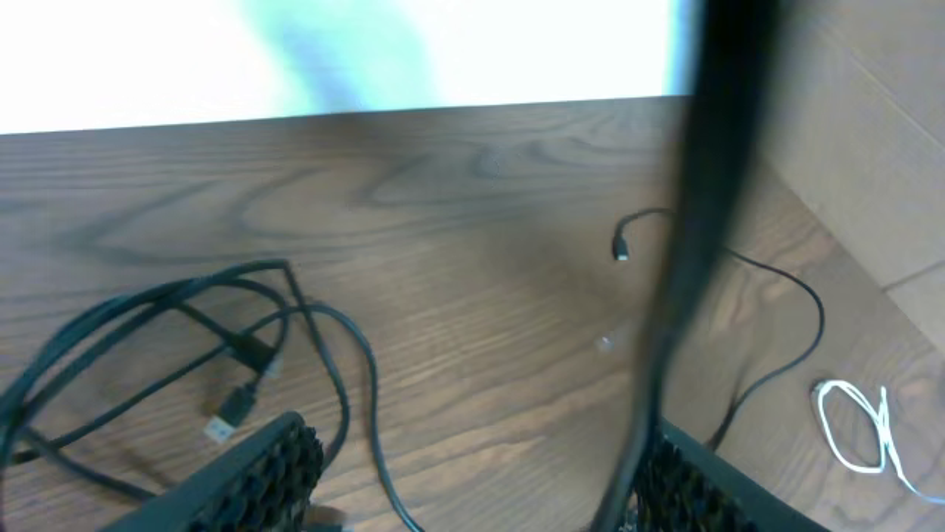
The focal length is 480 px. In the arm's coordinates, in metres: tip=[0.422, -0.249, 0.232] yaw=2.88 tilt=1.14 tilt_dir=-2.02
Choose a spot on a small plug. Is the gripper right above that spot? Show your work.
Small plug: at (241, 401)
Going straight down, the gripper lands: below the image
Gap right in the image ≈ -0.062 m
Gap up in the image ≈ 0.082 m
Image right, in the arm's axes = (cos(yaw), sin(yaw)) = (cos(2.88), sin(2.88)) = (-0.966, 0.259)
Image up, in the arm's axes = (-sin(yaw), cos(yaw)) = (-0.259, -0.966)
Move = gap right × image right + gap up × image up = -0.062 × (-0.966, 0.259) + 0.082 × (-0.259, -0.966) = (0.039, -0.095) m
Goal = tip + move = (0.422, -0.249) + (0.039, -0.095) = (0.461, -0.344) m
Length of the move = √(0.039² + (-0.095)²) = 0.103 m
Lined up (within 0.02 m)? 0.103 ≥ 0.02, so no
